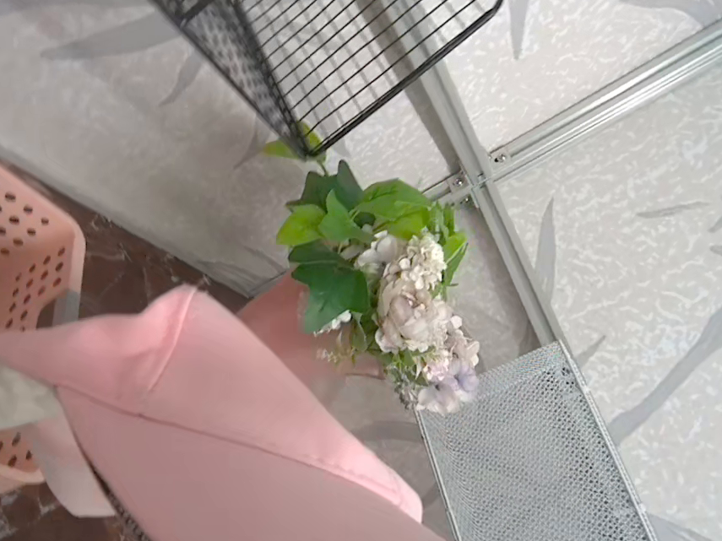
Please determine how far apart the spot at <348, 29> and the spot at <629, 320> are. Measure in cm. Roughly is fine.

46

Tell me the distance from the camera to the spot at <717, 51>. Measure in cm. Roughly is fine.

76

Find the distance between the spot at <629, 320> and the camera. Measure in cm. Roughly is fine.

71

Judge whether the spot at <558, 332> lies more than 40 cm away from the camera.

yes

